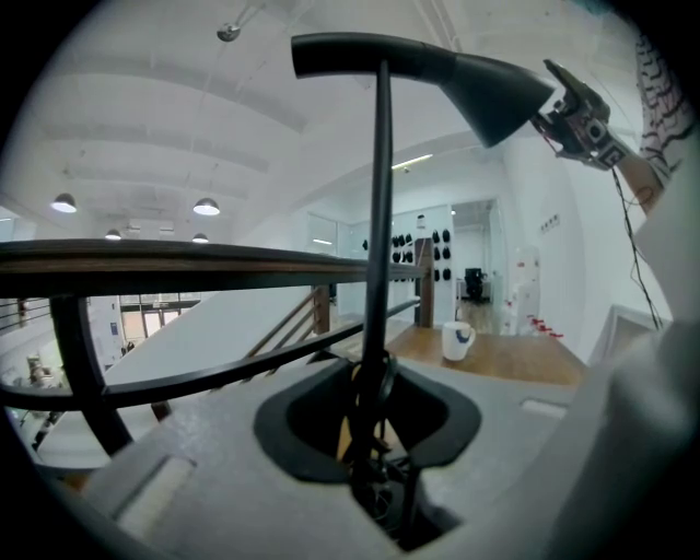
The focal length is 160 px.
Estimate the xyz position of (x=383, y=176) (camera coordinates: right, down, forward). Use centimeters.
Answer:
(1.8, -7.2, 10.5)

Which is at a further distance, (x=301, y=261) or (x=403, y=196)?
(x=403, y=196)

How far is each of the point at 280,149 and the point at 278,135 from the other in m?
0.465

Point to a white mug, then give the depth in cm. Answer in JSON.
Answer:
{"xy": [456, 339], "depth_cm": 43.3}

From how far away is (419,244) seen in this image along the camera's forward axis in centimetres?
158.1

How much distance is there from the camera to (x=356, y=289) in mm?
4790

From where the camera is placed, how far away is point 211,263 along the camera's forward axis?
0.662 feet

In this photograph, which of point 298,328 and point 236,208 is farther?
point 236,208

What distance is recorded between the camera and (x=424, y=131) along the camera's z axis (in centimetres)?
133.2

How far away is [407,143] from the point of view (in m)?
1.466

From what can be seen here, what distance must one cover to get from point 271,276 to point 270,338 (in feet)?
6.578

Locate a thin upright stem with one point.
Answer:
(378,220)

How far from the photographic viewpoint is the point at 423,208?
3653 millimetres

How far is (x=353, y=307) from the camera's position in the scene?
4.800 metres

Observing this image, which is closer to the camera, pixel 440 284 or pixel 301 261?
pixel 301 261

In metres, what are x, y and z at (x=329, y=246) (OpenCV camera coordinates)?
(-0.783, -0.890, 4.571)

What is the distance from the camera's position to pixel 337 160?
2.142m

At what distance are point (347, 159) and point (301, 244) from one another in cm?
215.2

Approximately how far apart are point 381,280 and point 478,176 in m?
4.456
